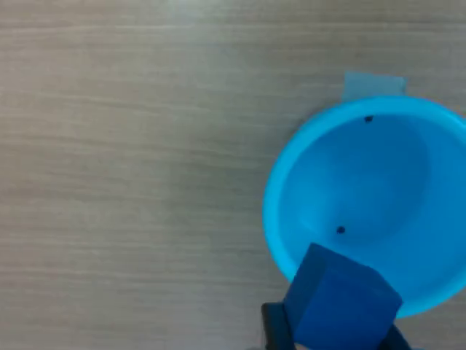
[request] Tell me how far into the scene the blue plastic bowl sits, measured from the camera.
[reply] about 25.6 cm
